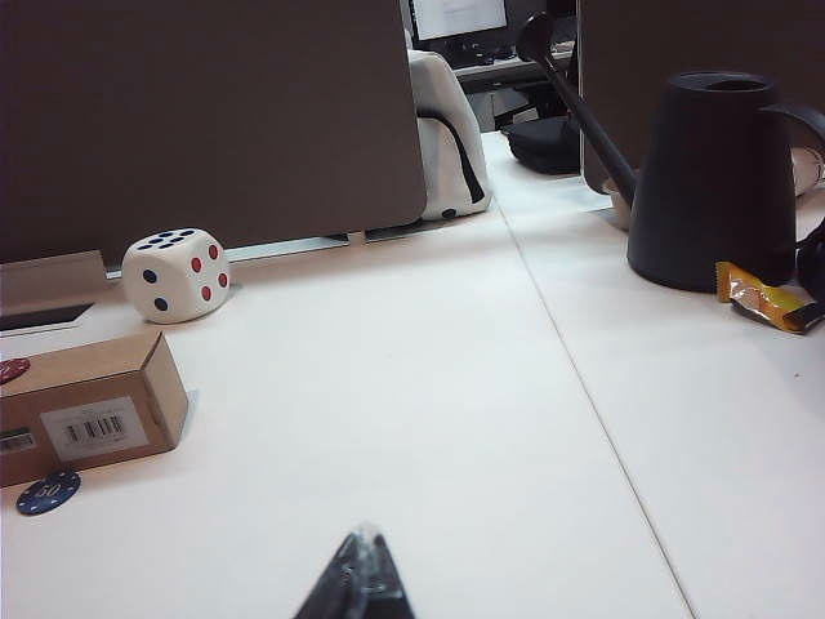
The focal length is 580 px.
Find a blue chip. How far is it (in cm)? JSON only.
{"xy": [53, 490], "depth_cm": 39.0}
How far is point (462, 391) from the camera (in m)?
0.43
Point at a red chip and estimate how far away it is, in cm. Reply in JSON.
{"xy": [13, 368], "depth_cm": 41.6}
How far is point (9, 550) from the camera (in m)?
0.35
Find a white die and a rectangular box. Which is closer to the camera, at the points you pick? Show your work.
White die: pixel (175, 270), depth ~ 59.8 cm
Rectangular box: pixel (105, 402), depth ~ 39.5 cm
Comparison: 39.5 < 59.8
Closer to the camera: rectangular box
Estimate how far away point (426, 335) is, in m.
0.52
